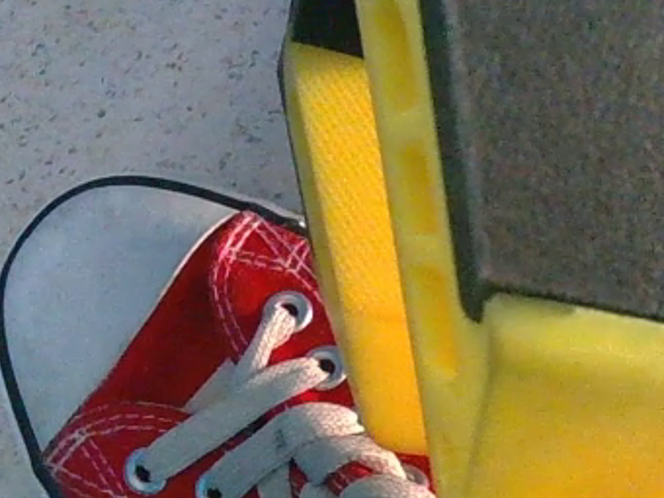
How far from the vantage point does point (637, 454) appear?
5.9 centimetres

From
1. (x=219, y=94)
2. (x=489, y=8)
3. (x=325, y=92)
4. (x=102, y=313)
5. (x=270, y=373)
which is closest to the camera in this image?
(x=489, y=8)

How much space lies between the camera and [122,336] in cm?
16.6

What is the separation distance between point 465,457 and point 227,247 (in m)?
0.112

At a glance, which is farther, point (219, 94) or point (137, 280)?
point (219, 94)

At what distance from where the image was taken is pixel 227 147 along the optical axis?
0.776 feet

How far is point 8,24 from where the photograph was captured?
292 mm

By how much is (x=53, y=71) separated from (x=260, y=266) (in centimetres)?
14.9

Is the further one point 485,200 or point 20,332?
point 20,332

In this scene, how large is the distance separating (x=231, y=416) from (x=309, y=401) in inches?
0.62

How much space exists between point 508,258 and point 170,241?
0.129 m

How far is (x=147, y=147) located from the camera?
0.806ft

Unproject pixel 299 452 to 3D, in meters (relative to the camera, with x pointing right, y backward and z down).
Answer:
(-0.006, -0.136, 0.037)

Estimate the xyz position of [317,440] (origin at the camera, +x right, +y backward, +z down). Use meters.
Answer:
(-0.002, -0.135, 0.034)

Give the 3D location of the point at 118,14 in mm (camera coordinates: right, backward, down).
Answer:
(-73, -277, -81)

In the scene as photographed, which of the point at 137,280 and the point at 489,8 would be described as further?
the point at 137,280

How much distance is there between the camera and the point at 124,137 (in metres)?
0.250

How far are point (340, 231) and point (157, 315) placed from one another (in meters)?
0.068

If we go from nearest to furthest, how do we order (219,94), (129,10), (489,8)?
(489,8) < (219,94) < (129,10)

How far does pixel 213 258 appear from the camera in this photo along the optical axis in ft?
0.544

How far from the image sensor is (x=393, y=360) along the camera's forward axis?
113 mm

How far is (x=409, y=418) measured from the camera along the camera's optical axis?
0.113m

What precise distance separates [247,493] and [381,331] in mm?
55
